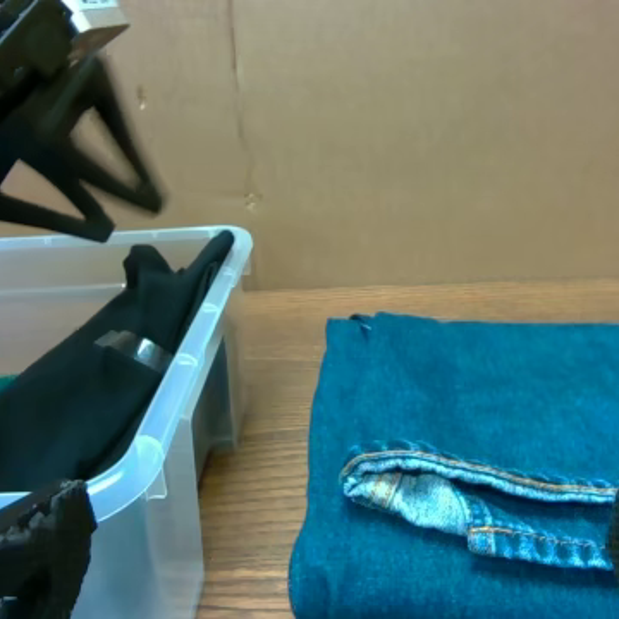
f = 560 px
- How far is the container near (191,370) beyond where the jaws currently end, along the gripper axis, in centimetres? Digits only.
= 13.2
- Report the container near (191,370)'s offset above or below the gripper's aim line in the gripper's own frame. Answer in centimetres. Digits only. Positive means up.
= -5.2
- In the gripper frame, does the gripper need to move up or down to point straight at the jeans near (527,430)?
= down
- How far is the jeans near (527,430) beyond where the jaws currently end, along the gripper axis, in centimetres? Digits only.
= 19.5
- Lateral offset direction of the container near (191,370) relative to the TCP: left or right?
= left
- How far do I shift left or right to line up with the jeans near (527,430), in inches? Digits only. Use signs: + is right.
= 4.0
